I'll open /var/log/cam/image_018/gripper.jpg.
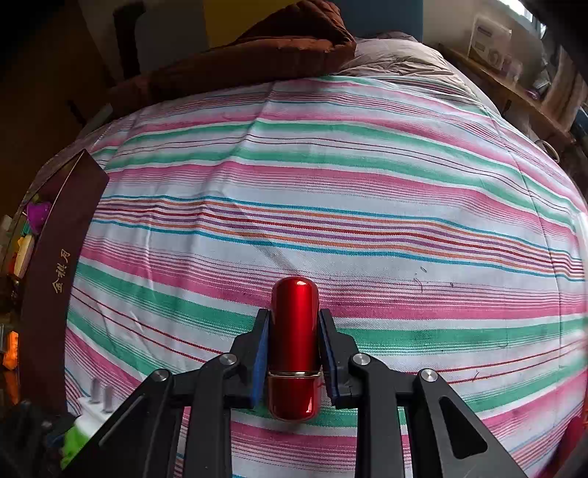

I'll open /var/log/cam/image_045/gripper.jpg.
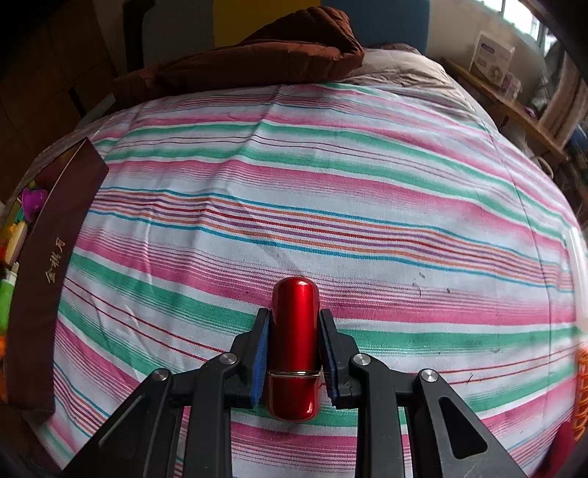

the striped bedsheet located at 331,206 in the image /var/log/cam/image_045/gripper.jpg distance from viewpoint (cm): 17
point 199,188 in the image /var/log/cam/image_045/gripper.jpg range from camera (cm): 19
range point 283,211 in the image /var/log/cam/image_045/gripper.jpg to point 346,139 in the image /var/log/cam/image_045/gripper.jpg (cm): 12
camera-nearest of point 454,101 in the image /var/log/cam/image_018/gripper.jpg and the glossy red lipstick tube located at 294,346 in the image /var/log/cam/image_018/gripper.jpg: glossy red lipstick tube located at 294,346 in the image /var/log/cam/image_018/gripper.jpg
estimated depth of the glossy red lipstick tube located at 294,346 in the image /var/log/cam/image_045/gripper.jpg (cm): 10
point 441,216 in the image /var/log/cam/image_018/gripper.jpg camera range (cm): 15
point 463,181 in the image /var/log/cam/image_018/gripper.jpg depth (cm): 17
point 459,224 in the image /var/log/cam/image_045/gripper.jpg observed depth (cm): 16
